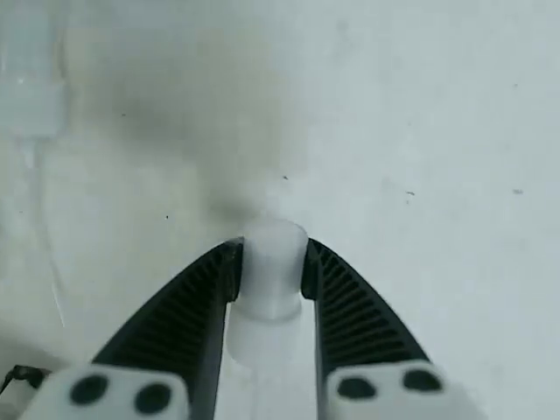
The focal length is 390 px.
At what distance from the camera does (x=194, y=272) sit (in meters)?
0.114

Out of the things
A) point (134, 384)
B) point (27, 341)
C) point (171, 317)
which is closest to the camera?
point (134, 384)

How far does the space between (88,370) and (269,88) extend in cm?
9.5

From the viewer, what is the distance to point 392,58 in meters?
0.122

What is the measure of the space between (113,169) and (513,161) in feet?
0.476

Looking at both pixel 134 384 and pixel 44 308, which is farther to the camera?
pixel 44 308

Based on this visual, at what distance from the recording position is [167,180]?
0.153m

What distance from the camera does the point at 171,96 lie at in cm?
13.6

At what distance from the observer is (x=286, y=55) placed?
0.125 m

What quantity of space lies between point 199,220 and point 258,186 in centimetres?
3.0

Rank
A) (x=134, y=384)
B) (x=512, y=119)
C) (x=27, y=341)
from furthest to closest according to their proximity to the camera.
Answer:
(x=27, y=341) > (x=512, y=119) > (x=134, y=384)

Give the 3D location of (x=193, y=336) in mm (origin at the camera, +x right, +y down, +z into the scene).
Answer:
(-22, 29, 92)

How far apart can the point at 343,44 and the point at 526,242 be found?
100 mm

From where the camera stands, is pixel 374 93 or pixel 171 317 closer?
pixel 171 317

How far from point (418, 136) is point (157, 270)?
0.405 ft

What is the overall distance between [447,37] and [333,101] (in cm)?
3.8

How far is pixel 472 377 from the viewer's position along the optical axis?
19.2 centimetres

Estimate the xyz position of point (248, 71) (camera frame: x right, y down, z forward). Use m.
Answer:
(-0.013, -0.045, 0.129)

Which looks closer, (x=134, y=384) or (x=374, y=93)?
(x=134, y=384)

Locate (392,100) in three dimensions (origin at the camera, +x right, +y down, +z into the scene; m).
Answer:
(0.034, -0.036, 0.128)

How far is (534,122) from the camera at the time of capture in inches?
4.99

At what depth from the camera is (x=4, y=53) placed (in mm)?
135

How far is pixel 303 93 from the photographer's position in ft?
0.427
